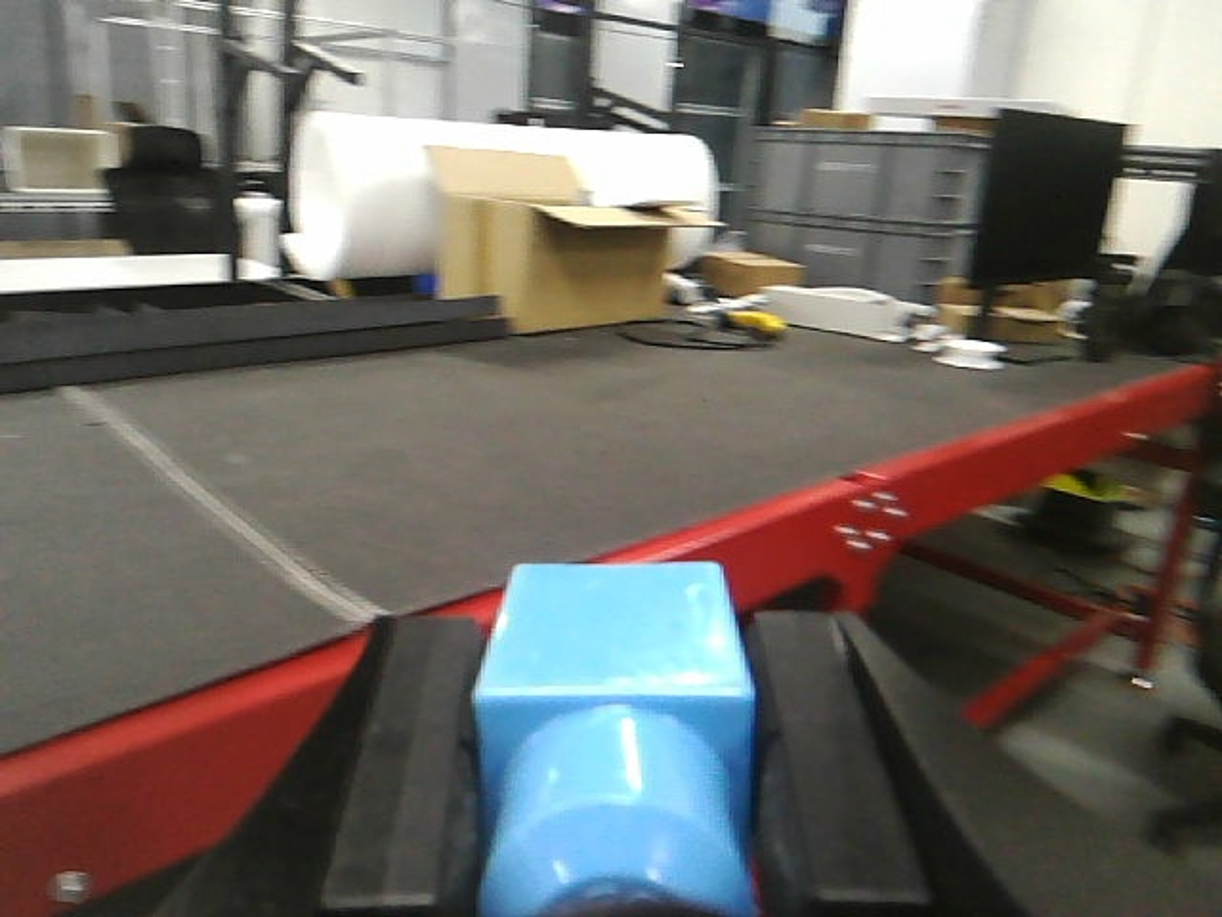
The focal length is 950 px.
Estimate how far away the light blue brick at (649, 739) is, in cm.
9.9
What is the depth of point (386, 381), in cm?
142.5
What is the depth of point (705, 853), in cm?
8.8
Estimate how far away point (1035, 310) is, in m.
2.129
